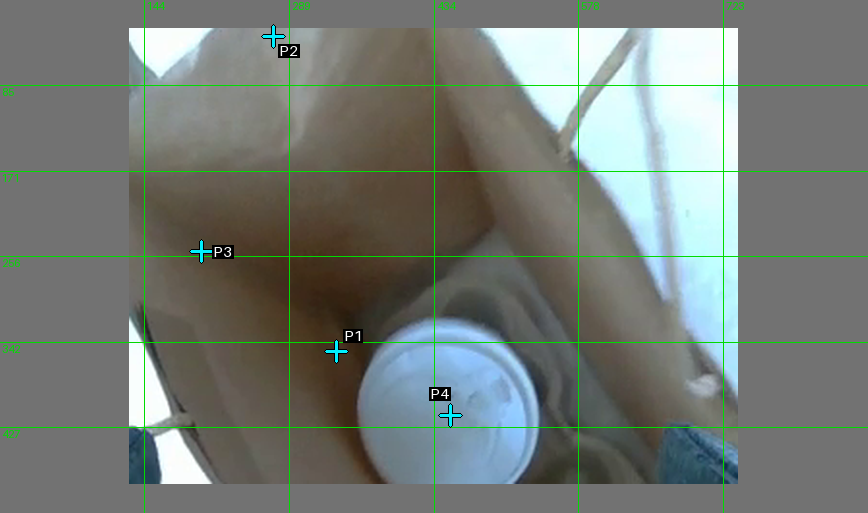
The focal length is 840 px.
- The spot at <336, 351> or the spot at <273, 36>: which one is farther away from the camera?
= spot at <336, 351>
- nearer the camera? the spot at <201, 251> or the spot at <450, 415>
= spot at <201, 251>
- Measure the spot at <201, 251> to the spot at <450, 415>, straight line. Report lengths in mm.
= 138
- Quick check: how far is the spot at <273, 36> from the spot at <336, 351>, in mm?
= 238
